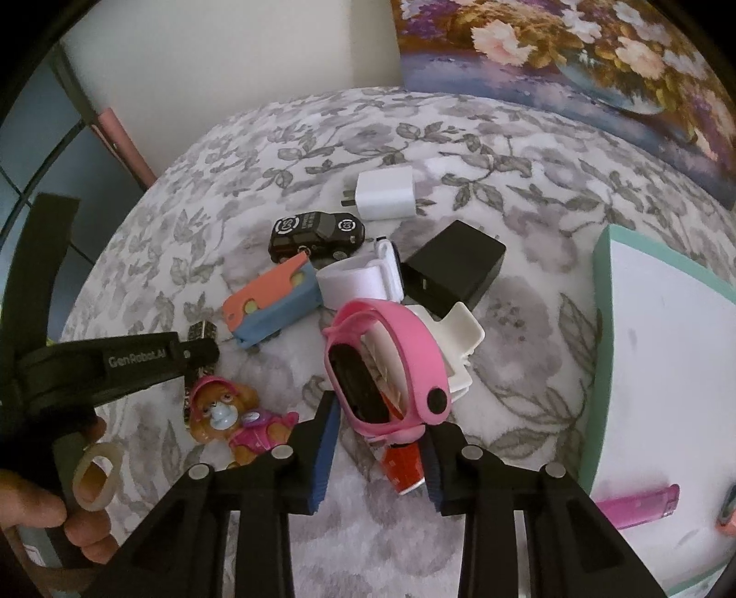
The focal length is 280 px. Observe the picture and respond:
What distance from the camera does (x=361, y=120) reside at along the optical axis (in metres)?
0.299

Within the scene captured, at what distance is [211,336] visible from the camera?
0.186 metres

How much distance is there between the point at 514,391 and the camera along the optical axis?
0.135 meters

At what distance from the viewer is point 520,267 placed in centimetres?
16.4

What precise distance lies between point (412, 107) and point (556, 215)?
252mm

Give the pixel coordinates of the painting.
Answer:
(575, 60)

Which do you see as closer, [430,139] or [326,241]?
[326,241]

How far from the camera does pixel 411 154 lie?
0.238 meters

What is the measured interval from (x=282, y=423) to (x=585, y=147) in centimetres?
38.9

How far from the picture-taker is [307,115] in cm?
35.1

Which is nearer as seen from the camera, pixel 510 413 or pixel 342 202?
pixel 510 413

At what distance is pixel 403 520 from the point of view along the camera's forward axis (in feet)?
0.389

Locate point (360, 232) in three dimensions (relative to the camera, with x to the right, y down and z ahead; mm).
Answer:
(-8, -64, 192)

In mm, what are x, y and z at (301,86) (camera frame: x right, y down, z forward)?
(-151, -502, 427)

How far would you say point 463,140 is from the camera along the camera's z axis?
23.4 cm

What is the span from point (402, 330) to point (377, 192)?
5.44 inches

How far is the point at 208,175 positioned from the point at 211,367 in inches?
13.15

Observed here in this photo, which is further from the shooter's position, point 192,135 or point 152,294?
point 192,135
